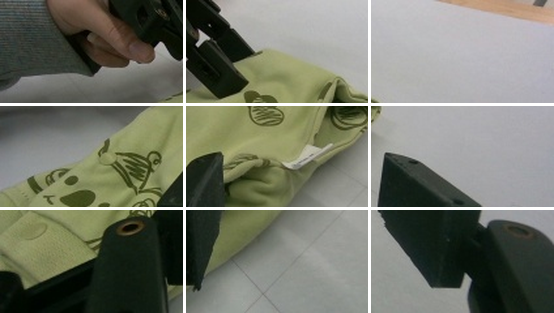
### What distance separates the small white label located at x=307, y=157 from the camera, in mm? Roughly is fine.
About 163 mm

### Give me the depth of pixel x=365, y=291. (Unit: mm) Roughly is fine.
About 146 mm

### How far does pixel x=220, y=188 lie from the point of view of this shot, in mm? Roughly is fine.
About 95 mm

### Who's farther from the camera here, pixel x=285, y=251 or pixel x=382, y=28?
Pixel x=382, y=28

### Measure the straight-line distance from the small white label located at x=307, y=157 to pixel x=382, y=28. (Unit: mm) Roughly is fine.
About 246 mm

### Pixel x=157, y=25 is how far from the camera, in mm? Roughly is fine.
About 190 mm

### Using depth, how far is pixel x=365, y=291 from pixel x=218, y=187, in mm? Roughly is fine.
About 103 mm

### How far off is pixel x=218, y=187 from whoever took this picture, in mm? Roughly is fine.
About 94 mm

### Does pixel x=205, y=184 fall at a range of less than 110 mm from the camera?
Yes

